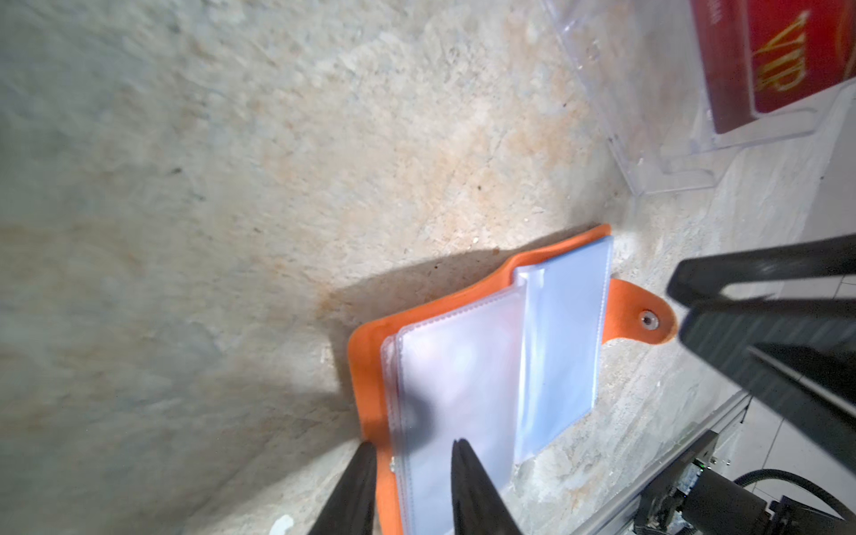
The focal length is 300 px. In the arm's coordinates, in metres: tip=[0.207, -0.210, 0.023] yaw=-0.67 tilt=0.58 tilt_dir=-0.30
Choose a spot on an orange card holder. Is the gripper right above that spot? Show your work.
Orange card holder: at (370, 370)
Where the gripper would land: (394, 436)
Gap right in the image ≈ -0.006 m
Gap up in the image ≈ 0.024 m
Image right, in the arm's axes = (cos(yaw), sin(yaw)) = (cos(-0.67), sin(-0.67)) = (0.784, -0.621)
Image up, in the arm's axes = (-sin(yaw), cos(yaw)) = (0.621, 0.784)
Move = gap right · image right + gap up · image up = -0.006 · (0.784, -0.621) + 0.024 · (0.621, 0.784) = (0.010, 0.023) m
New position = tip + move = (0.207, -0.210) + (0.010, 0.023) = (0.217, -0.187) m
Distance to move = √(0.010² + 0.023²) = 0.025 m
Lined up (within 0.02 m)? 0.025 ≥ 0.02, so no
